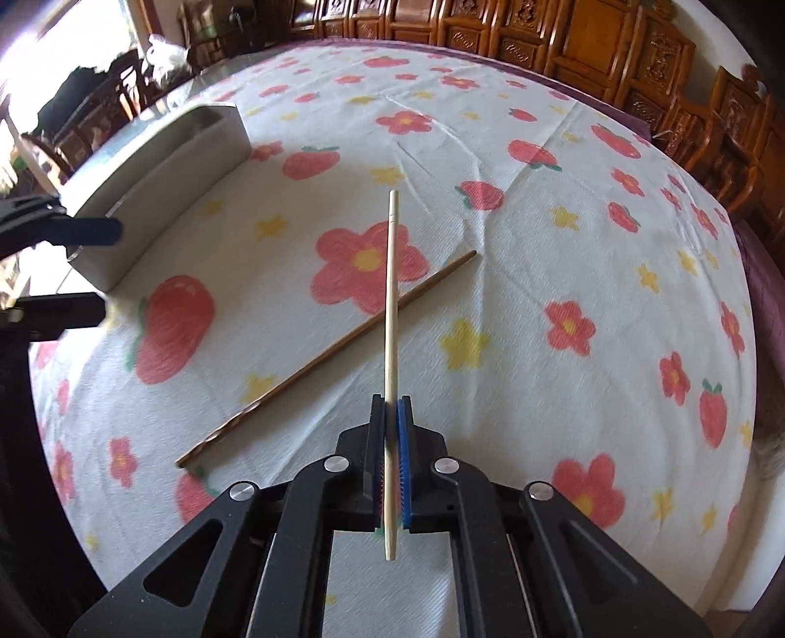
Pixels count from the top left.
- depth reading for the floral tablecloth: 14 cm
